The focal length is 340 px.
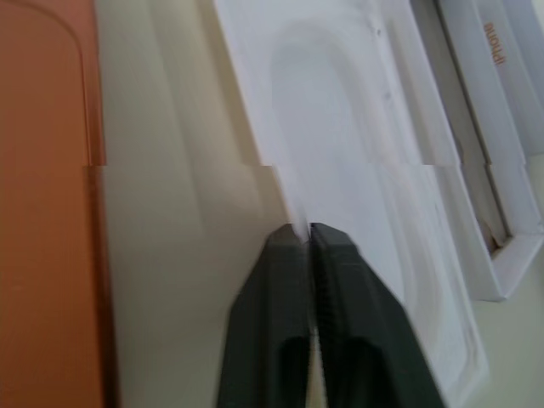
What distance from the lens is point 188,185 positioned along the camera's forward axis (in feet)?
0.311

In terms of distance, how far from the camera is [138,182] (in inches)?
3.34

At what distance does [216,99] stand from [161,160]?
0.025 meters

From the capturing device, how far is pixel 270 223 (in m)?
0.101

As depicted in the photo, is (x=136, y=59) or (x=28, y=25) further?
(x=136, y=59)

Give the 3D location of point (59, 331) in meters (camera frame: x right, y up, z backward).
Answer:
(-0.041, -0.025, -0.064)

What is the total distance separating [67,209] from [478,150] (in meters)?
0.247

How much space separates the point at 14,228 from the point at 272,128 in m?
0.072

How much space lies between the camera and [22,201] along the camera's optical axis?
0.209 ft

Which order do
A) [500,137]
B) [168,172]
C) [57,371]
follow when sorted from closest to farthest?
[57,371]
[168,172]
[500,137]

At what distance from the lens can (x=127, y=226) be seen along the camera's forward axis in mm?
80

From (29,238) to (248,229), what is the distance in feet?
0.173

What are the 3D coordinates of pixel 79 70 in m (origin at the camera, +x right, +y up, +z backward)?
(-0.042, 0.029, -0.072)

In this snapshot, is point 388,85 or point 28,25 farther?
point 388,85

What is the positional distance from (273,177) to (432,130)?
10.7 centimetres

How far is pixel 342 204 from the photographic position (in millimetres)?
122

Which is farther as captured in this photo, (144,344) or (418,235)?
(418,235)

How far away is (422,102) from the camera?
0.168 meters

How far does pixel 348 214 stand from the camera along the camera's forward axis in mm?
123

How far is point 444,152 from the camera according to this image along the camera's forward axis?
0.555ft

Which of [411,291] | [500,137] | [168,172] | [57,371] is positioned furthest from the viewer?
[500,137]

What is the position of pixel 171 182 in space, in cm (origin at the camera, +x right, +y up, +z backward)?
(-2.7, 0.6, -9.2)

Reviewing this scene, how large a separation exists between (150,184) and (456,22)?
9.37 inches
